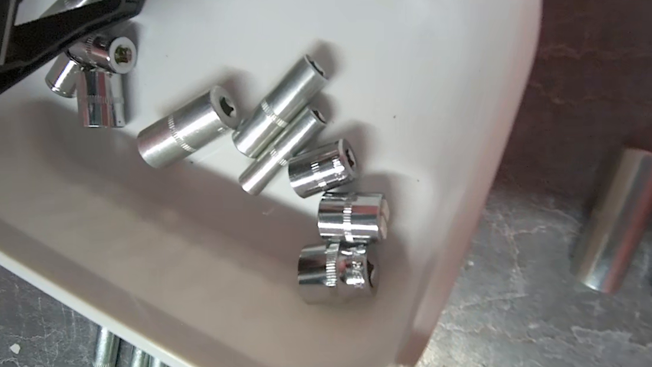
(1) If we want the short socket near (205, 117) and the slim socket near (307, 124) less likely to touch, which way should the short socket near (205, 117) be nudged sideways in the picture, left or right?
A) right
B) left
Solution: B
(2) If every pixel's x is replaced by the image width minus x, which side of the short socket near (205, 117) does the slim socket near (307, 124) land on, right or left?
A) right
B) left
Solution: B
